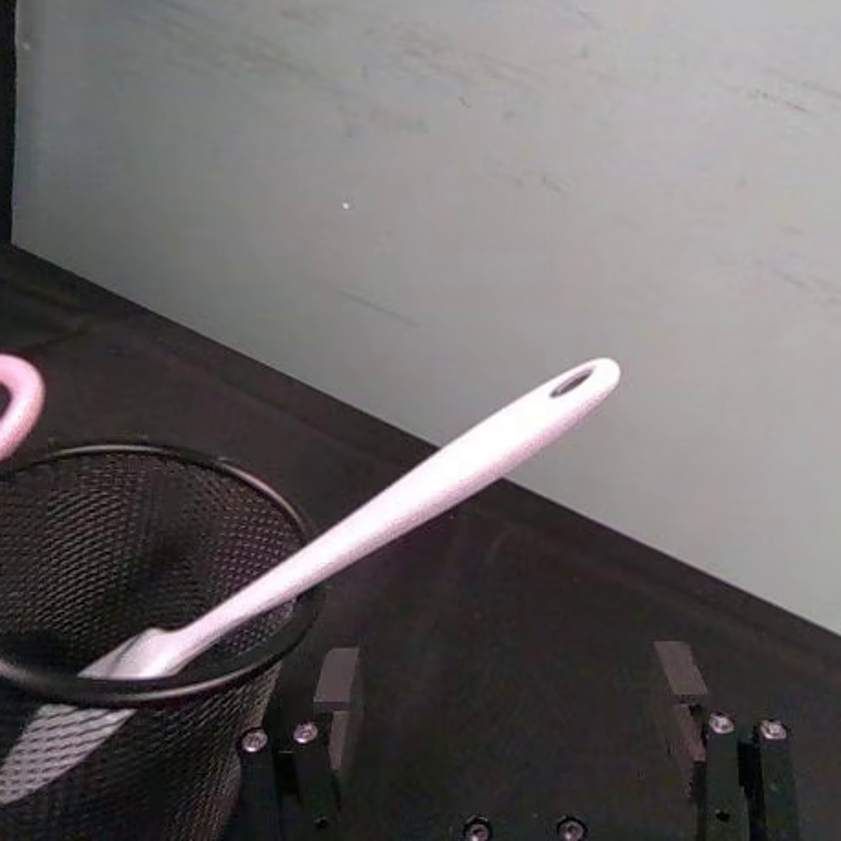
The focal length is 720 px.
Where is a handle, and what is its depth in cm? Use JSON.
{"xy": [537, 418], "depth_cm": 15.4}
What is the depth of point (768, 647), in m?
0.400
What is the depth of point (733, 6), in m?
0.570
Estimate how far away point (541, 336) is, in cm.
72.7
